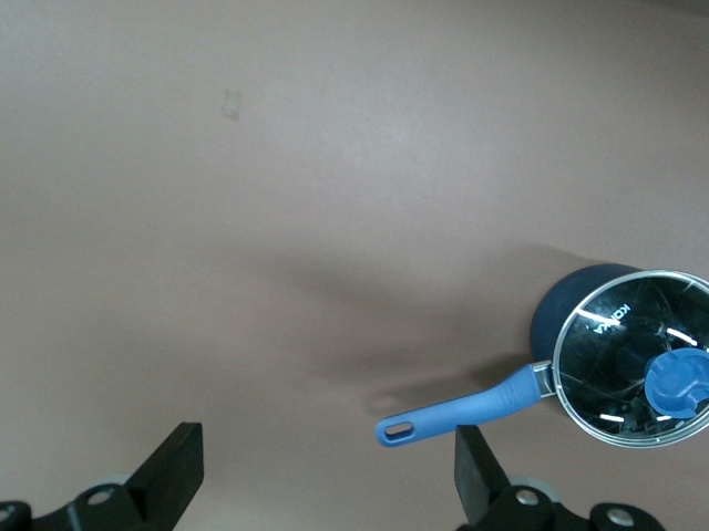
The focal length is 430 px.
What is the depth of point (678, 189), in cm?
44.0
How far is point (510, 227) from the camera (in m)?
0.46
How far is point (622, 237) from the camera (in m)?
0.45
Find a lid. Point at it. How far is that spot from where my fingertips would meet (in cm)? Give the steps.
Where the fingertips would meet: at (331, 432), depth ≈ 16.4 cm
Lid: at (644, 315), depth ≈ 37.5 cm
Forward = object depth - fingertip depth = 37.5 - 16.4 = 21.1 cm
Right of the fingertips ≈ 26.2 cm
Down from the fingertips ≈ -2.2 cm
Total distance = √(forward² + right² + down²) = √(21.1² + 26.2² + (-2.2)²) = 33.7 cm
